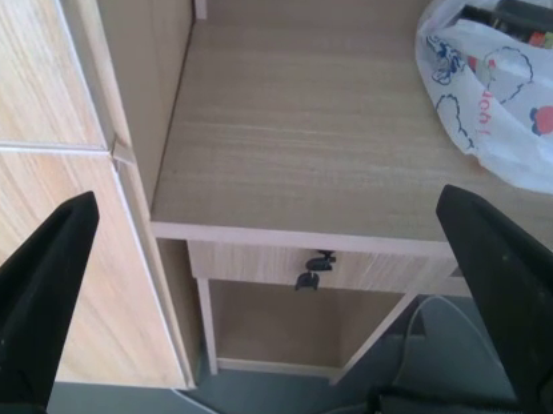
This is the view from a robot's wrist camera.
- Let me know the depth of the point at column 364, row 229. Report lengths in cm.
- 41.7 cm.
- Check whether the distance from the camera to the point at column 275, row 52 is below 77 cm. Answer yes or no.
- Yes.
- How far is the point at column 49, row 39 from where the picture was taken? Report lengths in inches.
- 8.9 in.
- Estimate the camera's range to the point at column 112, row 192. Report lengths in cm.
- 33.6 cm.
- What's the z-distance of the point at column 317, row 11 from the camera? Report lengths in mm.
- 625 mm.
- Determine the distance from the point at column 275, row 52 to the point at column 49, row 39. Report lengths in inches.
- 14.5 in.
